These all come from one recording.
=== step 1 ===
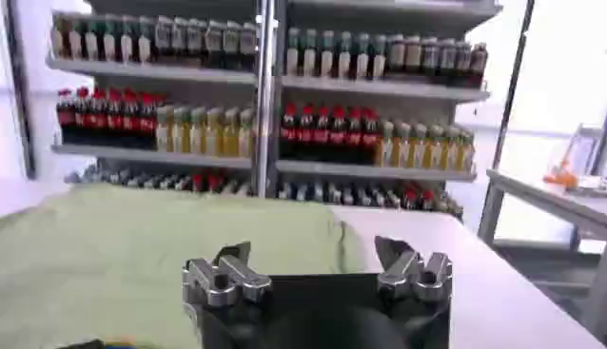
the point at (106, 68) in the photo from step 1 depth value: 0.9m.
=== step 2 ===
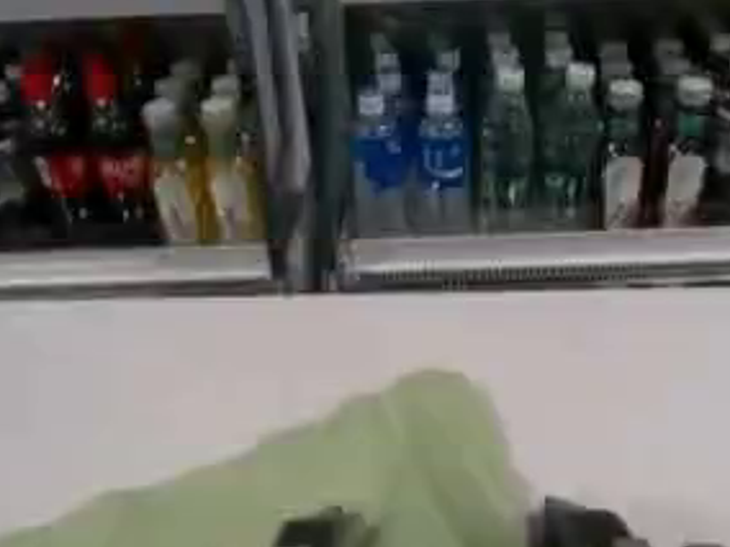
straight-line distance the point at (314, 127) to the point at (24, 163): 0.4m.
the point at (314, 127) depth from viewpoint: 1.0m.
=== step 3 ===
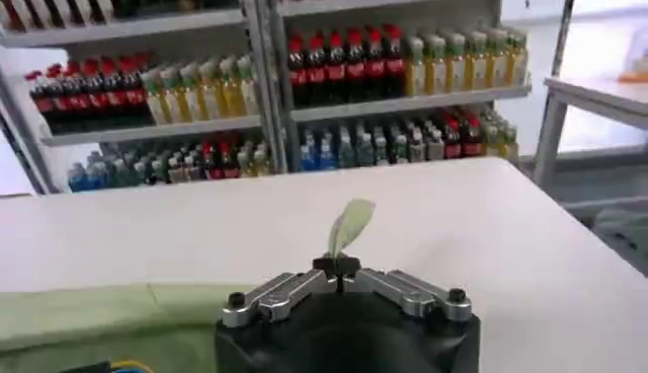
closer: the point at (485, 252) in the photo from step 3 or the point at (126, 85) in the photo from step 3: The point at (485, 252) in the photo from step 3.
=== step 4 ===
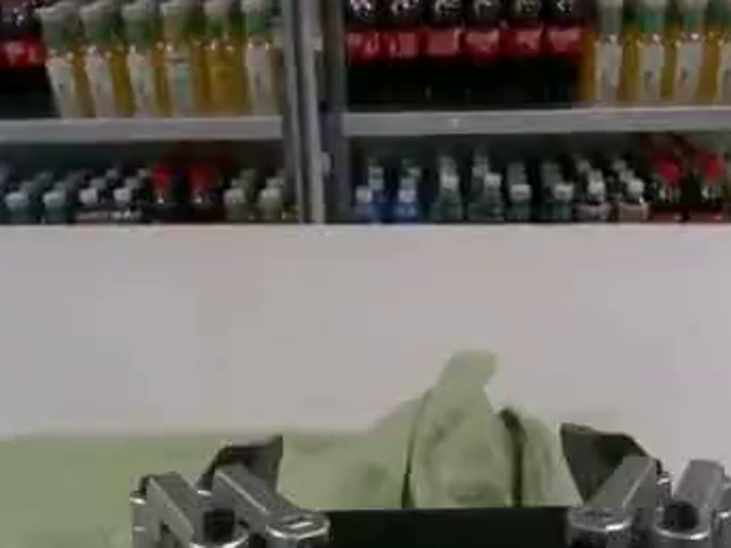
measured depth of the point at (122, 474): 0.3m.
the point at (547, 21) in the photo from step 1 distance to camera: 1.8m.
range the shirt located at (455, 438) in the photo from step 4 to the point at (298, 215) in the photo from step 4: 1.0m.
